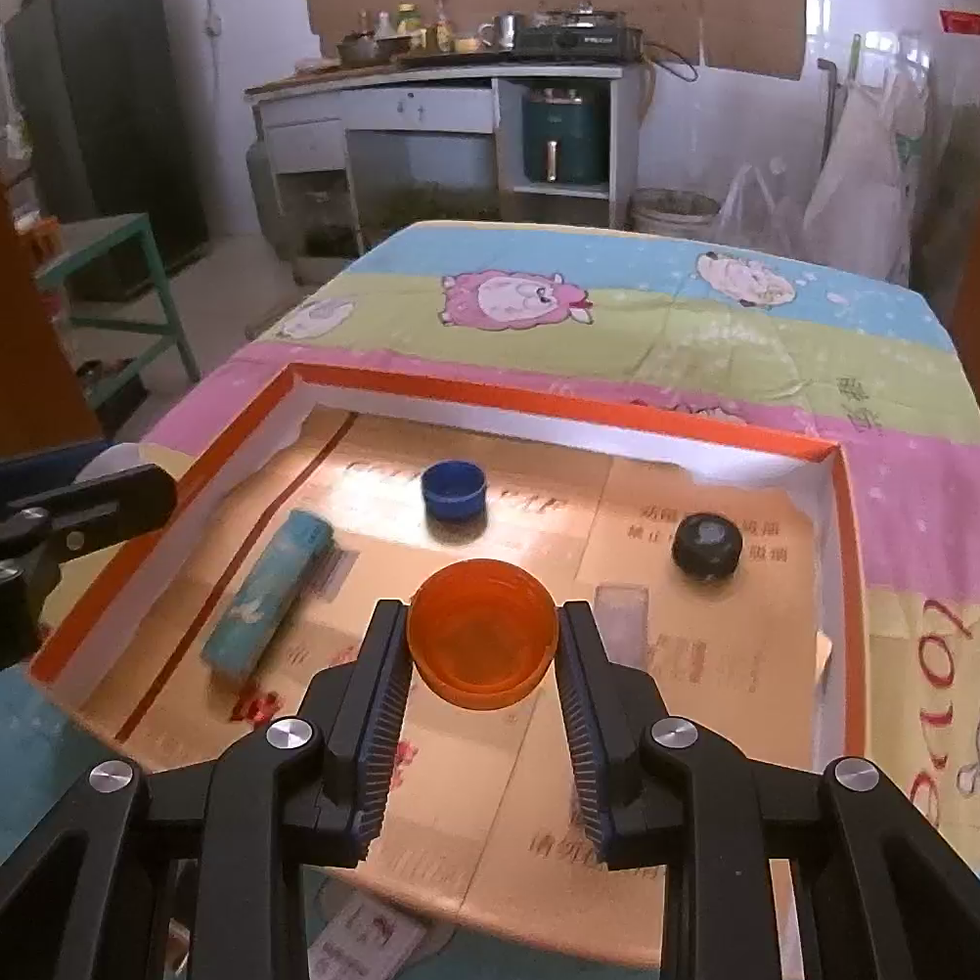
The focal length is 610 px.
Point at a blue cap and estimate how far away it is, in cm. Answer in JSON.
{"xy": [452, 486], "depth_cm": 28.0}
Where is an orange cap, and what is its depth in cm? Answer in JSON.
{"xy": [479, 623], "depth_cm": 11.4}
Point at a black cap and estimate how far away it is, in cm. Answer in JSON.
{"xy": [707, 544], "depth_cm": 23.6}
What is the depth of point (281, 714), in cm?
20.5
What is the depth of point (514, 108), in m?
1.482
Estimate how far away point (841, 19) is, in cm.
126.5
